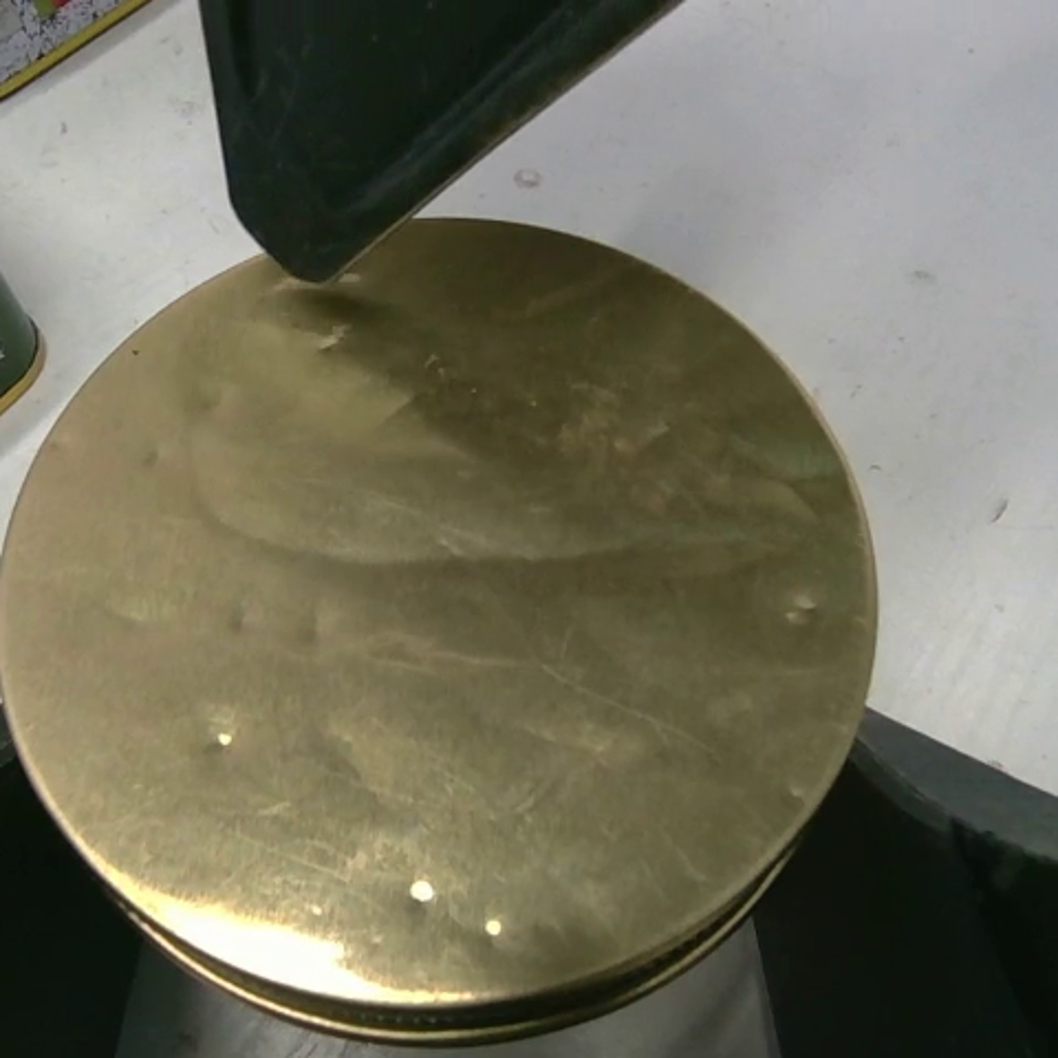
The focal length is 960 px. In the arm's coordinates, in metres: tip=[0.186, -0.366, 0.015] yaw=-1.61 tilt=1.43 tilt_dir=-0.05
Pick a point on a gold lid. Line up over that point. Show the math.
Gold lid: at (441, 616)
Spot straight below the gripper: (455, 649)
Offset right in the picture ≈ -0.001 m
Offset up in the picture ≈ -0.024 m (measured parallel to the ground, though from here the point appears above the landing spot)
Picture right, in the arm's axes = (cos(yaw), sin(yaw)) = (cos(-1.61), sin(-1.61)) = (-0.039, -0.999)
Picture up, in the arm's axes = (-sin(yaw), cos(yaw)) = (0.999, -0.039)
Move = offset right * picture right + offset up * picture up = -0.001 * (-0.039, -0.999) + (-0.024) * (0.999, -0.039) = (-0.024, 0.002) m
Goal = tip + move = (0.186, -0.366) + (-0.024, 0.002) = (0.162, -0.364) m
Length of the move = sqrt((-0.024)^2 + 0.002^2) = 0.024 m
Lined up to begin with (within 0.02 m)? 0.024 >= 0.02, so no
